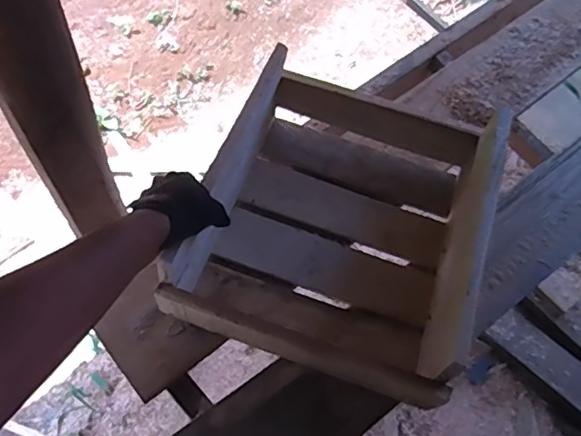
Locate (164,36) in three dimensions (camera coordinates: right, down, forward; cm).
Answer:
(-62.6, -90.0, 266.2)

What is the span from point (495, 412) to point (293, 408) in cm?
95.7

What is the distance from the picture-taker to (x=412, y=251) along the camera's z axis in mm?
887

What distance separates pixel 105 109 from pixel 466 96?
1.85 metres

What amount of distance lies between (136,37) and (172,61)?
21.3 cm

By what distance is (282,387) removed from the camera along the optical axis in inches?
29.66

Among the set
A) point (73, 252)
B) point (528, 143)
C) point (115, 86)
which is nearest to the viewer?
point (73, 252)

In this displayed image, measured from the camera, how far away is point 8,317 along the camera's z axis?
442 mm

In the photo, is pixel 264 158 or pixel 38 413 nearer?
pixel 264 158

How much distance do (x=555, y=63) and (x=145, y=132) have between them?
6.046 ft

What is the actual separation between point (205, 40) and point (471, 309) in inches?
94.58

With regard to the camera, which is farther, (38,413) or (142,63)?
(142,63)

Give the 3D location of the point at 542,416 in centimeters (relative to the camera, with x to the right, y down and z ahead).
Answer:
(67.8, 53.3, 145.5)

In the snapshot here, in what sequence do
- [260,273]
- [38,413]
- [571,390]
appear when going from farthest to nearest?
1. [38,413]
2. [571,390]
3. [260,273]

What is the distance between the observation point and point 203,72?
2699 mm

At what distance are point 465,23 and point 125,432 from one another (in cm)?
138.8

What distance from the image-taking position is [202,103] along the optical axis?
2.67m

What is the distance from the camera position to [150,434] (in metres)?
1.49

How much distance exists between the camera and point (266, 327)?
722mm

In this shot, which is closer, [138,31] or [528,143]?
[528,143]

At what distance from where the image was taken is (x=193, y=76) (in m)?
2.68

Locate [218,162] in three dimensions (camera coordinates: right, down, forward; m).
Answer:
(-0.097, -0.075, 0.716)

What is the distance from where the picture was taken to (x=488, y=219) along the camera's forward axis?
2.312 feet
